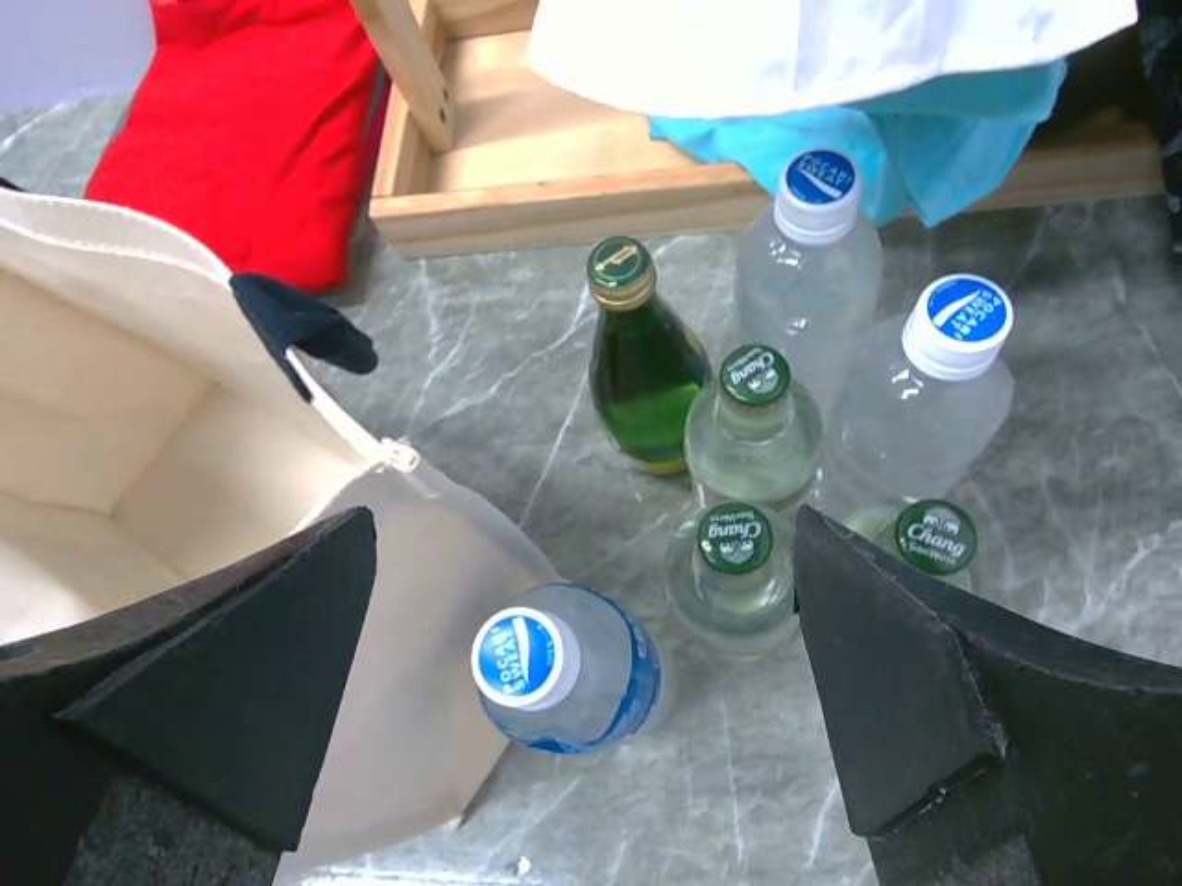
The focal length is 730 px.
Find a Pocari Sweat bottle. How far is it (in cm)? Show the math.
Pixel: (809, 253)
Opposite edges: (739, 244), (874, 304)
Apparent size = sqrt((874 - 739)^2 + (304 - 244)^2) = 148 px
Real size ≈ 6.2 cm
Depth = focal length * real size / apparent size = 730 * 6.2 / 148 = 30.6 cm
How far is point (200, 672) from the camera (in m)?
0.09
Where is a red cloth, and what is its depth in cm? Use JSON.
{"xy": [241, 146], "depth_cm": 55.2}
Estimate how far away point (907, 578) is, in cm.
10.3
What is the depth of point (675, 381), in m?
0.35
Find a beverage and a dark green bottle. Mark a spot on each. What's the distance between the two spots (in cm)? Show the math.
Beverage: pixel (752, 429), depth ≈ 30.2 cm
Dark green bottle: pixel (651, 364), depth ≈ 34.0 cm
Offset across the image ≈ 5.0 cm
Depth offset = 34.0 - 30.2 = 3.8 cm
Total distance = sqrt(offset across the image^2 + depth offset^2) = sqrt(5.0^2 + 3.8^2) = 6.3 cm
